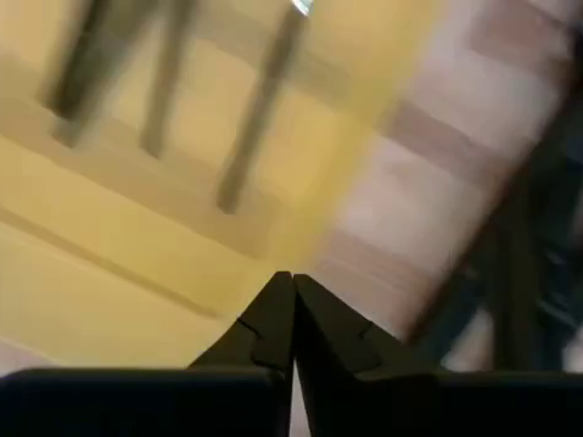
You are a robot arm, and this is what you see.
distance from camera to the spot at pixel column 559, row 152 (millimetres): 211
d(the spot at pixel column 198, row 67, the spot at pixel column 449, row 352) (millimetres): 210
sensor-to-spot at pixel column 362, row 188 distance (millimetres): 215
